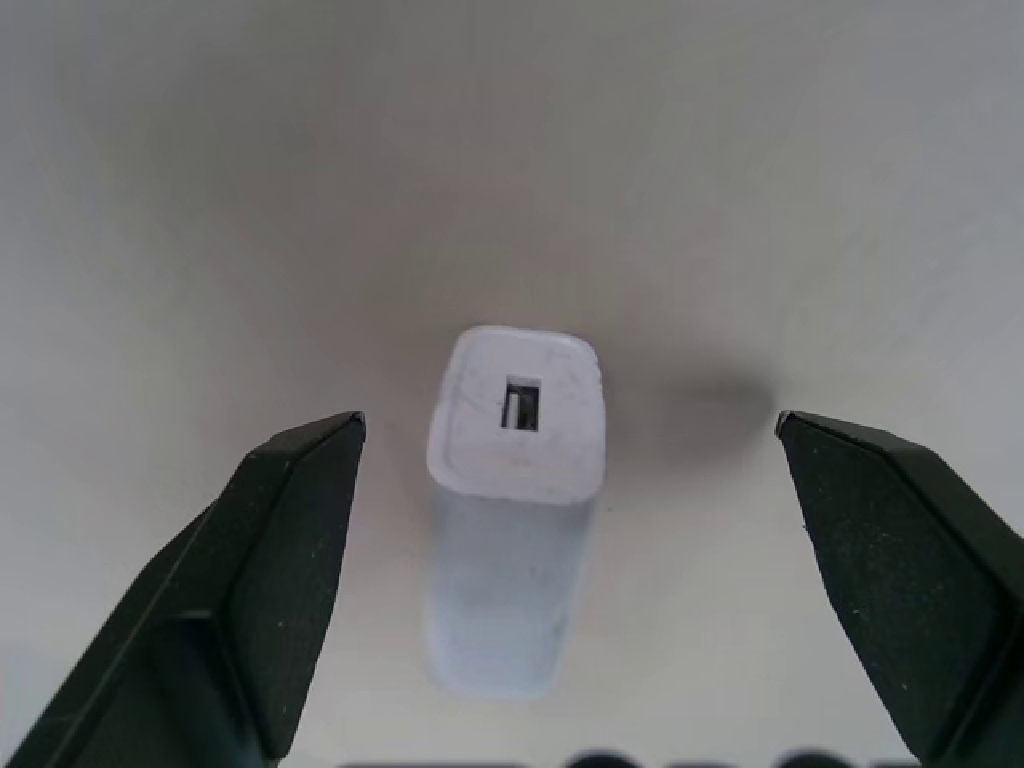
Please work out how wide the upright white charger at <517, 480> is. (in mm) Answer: 22 mm
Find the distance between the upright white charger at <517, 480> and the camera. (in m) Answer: 0.084 m
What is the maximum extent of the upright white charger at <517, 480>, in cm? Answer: 6.2 cm
